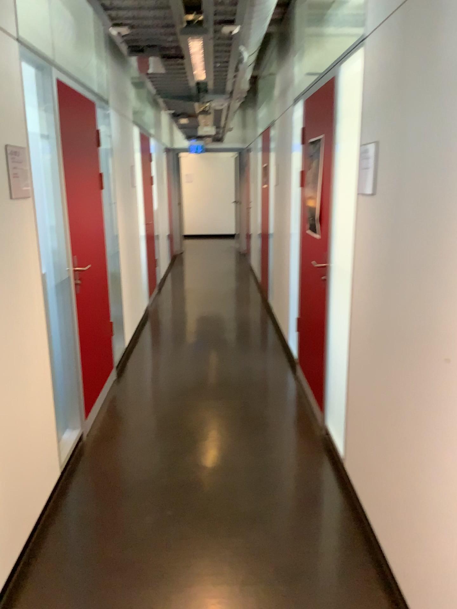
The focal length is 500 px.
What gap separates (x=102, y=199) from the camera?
153 inches

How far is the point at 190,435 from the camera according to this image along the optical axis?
319 centimetres

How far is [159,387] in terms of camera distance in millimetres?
3926

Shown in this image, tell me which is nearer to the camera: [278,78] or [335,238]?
[335,238]

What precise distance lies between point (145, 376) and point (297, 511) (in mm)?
2040

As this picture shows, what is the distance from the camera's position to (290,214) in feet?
14.0

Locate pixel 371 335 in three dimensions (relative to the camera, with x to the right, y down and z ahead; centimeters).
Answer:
(61, 16, 214)

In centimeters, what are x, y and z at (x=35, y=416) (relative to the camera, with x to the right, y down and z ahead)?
(-86, 53, 227)

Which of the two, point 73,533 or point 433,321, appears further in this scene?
point 73,533

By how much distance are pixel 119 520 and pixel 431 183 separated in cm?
199

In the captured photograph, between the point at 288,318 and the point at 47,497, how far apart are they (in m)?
2.55

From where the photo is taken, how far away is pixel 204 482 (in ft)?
8.80

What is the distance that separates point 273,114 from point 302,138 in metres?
1.62

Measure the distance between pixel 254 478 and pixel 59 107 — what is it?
2.29 m

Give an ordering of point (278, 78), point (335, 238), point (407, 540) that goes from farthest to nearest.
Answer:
point (278, 78) > point (335, 238) > point (407, 540)

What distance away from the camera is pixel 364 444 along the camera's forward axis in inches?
88.3

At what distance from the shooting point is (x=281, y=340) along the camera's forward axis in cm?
492

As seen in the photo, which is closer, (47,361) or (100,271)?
(47,361)

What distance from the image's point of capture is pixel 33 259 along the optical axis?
89.7 inches

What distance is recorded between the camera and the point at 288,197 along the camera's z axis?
4379 millimetres

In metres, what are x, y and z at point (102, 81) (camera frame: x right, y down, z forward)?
(-1.04, -1.81, 4.20)

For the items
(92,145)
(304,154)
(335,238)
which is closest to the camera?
(335,238)

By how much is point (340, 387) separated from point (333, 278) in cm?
58
